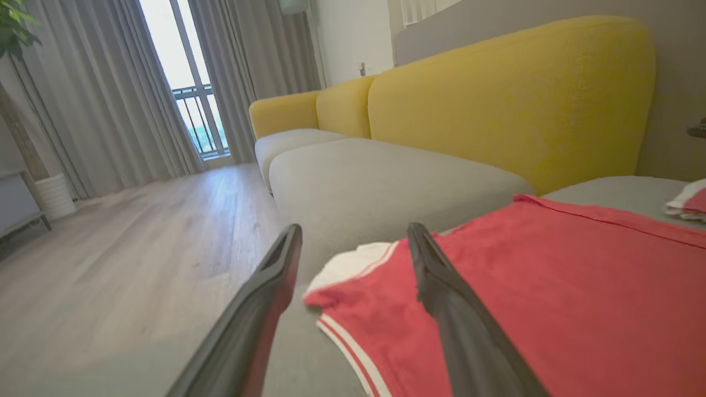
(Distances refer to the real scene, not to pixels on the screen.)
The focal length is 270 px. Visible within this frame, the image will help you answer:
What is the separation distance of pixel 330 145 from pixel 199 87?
8.782 feet

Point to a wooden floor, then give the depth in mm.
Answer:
(110, 259), 1321 mm

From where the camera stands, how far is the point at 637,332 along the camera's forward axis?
188 millimetres

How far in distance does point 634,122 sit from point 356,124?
1.315m

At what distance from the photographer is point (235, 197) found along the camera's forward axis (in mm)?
2002

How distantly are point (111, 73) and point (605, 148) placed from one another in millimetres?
3836

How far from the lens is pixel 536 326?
0.688ft

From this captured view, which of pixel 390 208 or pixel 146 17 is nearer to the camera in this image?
pixel 390 208

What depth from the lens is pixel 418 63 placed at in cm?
108.3

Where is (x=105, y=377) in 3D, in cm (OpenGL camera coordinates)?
(-22.9, -15.5, -23.4)

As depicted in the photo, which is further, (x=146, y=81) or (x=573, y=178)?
(x=146, y=81)

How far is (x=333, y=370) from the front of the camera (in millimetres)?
204

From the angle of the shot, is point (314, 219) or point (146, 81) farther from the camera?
point (146, 81)

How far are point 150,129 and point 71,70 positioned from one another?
33.44 inches

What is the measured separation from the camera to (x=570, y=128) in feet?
1.916

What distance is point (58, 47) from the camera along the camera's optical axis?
2.384 meters

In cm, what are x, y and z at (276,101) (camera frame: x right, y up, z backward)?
(-70.2, 99.9, -244.7)

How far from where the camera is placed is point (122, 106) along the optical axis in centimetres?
274.0
